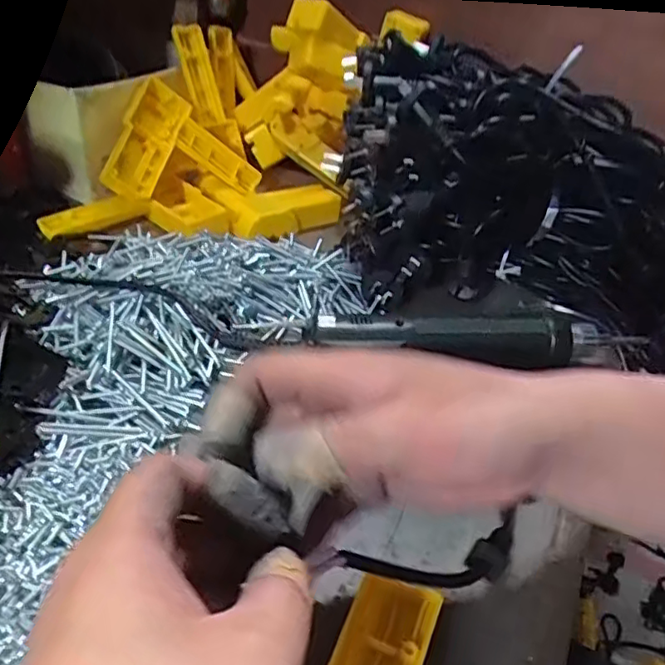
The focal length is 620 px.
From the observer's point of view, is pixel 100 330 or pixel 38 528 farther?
pixel 100 330

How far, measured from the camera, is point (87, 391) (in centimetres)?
38.6

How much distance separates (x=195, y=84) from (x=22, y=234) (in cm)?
27.0

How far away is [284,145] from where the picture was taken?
0.693 m

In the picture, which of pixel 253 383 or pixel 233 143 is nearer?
pixel 253 383

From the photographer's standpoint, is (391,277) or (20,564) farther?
(391,277)

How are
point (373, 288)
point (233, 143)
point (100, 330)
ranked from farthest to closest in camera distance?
point (233, 143), point (373, 288), point (100, 330)

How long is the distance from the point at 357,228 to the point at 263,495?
33.0 cm

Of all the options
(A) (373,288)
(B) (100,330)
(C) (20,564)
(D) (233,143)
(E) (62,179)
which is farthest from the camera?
(D) (233,143)

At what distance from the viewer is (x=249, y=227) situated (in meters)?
0.580

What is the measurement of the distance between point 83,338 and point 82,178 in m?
0.267

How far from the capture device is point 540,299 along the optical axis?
0.522 metres

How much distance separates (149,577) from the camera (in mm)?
155

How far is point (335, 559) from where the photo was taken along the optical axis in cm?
22.2

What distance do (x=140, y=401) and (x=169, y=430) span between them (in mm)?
28

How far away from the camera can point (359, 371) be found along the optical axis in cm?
22.2

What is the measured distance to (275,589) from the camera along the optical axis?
0.577 ft

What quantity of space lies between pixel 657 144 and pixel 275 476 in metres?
0.407

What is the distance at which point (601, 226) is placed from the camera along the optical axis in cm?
46.7

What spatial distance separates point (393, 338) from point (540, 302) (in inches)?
6.57

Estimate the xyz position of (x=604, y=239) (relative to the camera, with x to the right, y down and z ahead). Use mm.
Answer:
(206, -70, 465)

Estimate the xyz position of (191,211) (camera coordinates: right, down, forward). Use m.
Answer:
(-0.140, -0.120, 0.612)

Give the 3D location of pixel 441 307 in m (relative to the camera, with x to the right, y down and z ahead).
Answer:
(0.095, -0.021, 0.533)
